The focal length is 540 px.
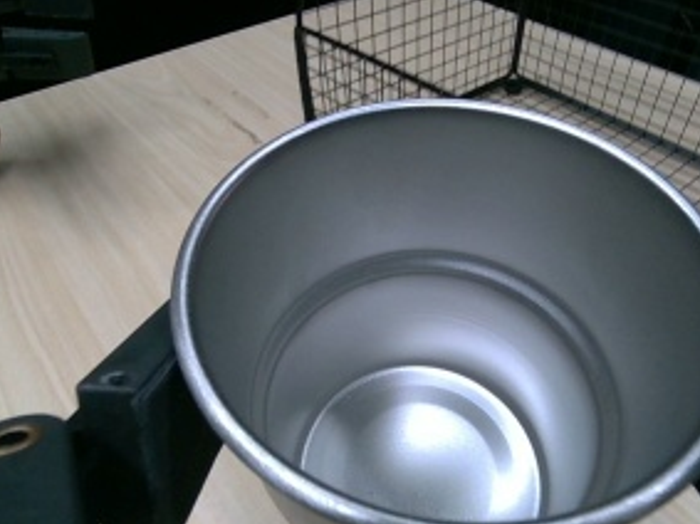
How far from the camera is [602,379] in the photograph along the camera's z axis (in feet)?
0.295

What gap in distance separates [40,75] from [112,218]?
0.090 meters

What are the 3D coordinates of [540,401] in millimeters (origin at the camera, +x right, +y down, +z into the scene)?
(39, 28, 106)

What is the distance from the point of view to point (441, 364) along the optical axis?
120 millimetres

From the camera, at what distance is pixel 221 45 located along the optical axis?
54.0 cm

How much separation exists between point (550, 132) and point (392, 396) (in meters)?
0.065

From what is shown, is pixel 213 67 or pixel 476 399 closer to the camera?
pixel 476 399

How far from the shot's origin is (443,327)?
0.379 ft

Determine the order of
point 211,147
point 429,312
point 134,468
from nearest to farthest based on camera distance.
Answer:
point 134,468 → point 429,312 → point 211,147

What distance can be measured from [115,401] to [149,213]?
314 millimetres

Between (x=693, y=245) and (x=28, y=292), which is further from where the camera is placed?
(x=28, y=292)

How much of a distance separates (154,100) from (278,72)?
0.357 ft

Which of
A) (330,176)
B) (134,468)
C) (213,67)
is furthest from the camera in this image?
(213,67)

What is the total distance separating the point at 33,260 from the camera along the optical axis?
12.85 inches

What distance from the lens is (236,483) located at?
0.221 meters

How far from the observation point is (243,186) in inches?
3.09

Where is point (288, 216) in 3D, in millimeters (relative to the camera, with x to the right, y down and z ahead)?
(-10, -7, 88)

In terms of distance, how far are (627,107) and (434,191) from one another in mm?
393

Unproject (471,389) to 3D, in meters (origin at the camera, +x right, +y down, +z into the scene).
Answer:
(0.027, 0.028, 0.118)

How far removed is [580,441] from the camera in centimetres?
9.4

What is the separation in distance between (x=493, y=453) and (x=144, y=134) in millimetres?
393

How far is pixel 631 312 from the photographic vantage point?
0.269 feet

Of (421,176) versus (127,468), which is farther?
(421,176)
